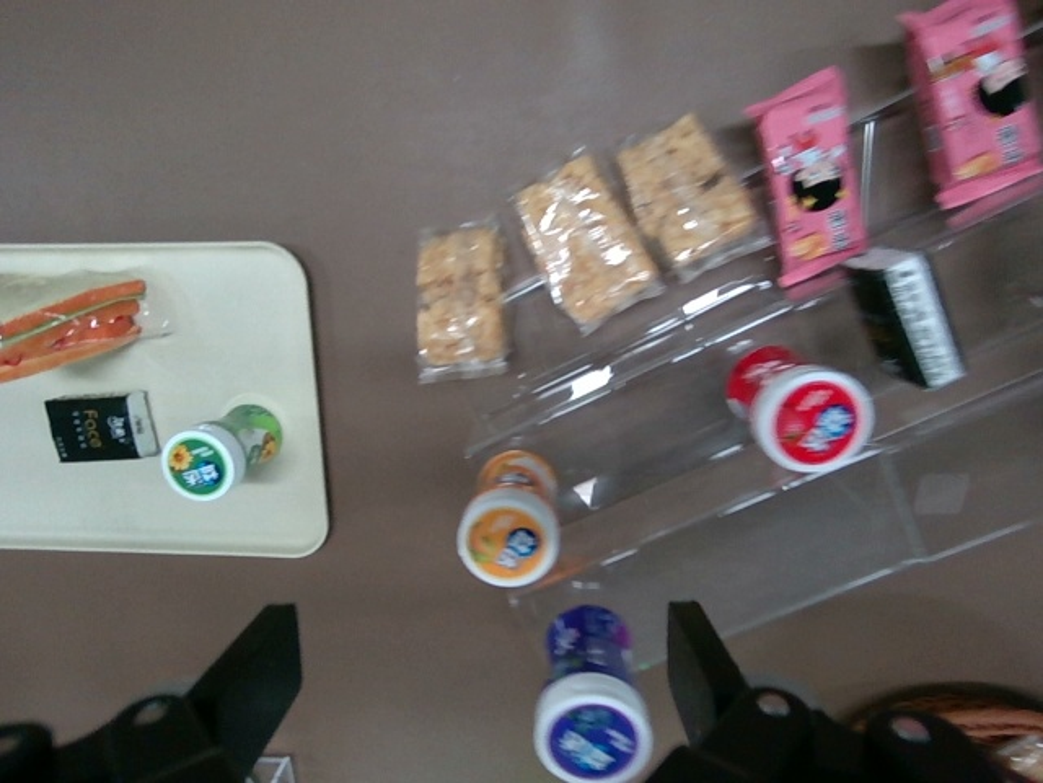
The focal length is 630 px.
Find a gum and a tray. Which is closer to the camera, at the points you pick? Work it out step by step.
Gum: pixel (220, 454), depth: about 44.1 cm
Tray: pixel (294, 530), depth: about 54.2 cm
Depths: 44.1 < 54.2
Closer to the camera: gum
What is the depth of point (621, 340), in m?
0.485
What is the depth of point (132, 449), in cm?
50.6
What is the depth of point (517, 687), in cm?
56.5
